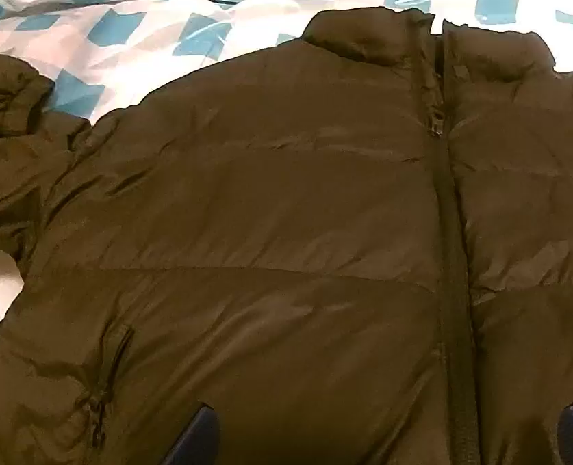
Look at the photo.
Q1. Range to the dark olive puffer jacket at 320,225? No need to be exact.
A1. 211 mm.

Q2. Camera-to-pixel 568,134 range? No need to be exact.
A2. 264 mm.

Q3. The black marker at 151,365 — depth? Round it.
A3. No black marker visible.

